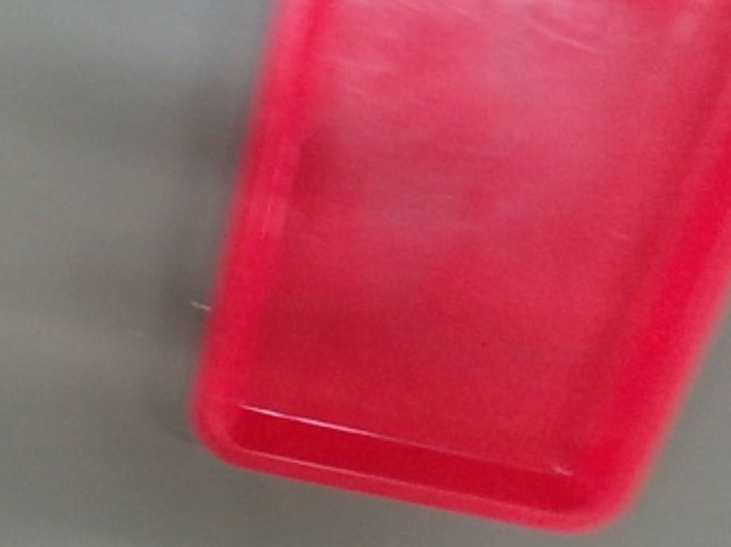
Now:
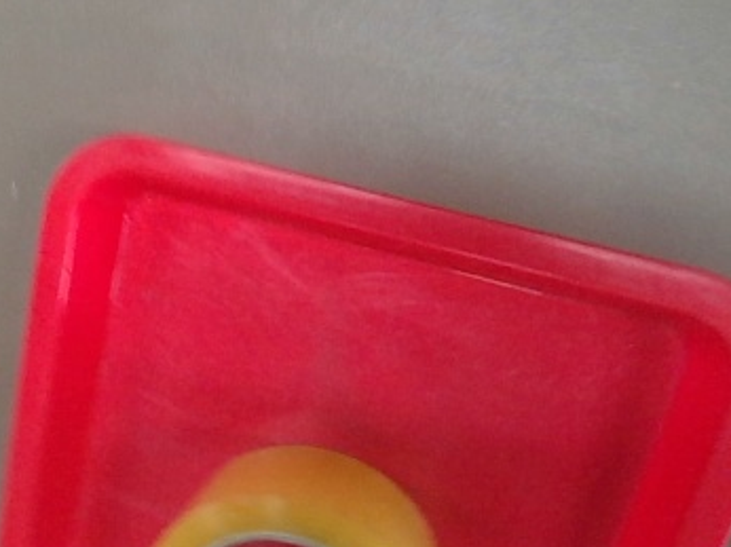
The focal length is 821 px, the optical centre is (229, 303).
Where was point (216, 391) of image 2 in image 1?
[406, 80]
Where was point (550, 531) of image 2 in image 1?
[654, 166]
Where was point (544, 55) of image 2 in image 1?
out of view
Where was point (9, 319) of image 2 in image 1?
[220, 32]
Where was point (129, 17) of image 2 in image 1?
out of view
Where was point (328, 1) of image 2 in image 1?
out of view
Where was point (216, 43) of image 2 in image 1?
out of view
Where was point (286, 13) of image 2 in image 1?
out of view
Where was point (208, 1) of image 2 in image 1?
out of view
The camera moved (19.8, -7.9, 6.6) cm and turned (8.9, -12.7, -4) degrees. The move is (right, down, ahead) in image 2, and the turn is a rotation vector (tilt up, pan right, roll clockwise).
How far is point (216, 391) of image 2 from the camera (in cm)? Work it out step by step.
Same point in image 1: (406, 80)
Lens distortion: small
Without the rotation = (406, 80) rotated by (-8.9, 12.7, 4) degrees = (613, 221)
Shift in x = 613 - 216 = 397 px
Pixels from centre = 613 - 229 = 384 px
Depth = (focal length · move right - pixels from centre · move ahead) / shift = (821 · 19.8 - 384 · 6.6) / 397 = (16255.8 - 2534.4) / 397 = 13721.4 / 397 = 34.6 cm
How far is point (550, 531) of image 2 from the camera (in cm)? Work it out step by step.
Same point in image 1: (654, 166)
Lens distortion: small
Without the rotation = (654, 166) rotated by (-8.9, 12.7, 4) degrees = (918, 325)
Shift in x = 918 - 550 = 368 px
Pixels from centre = 918 - 229 = 689 px
Depth = (focal length · move right - pixels from centre · move ahead) / shift = (821 · 19.8 - 689 · 6.6) / 368 = (16255.8 - 4547.4) / 368 = 11708.4 / 368 = 31.8 cm
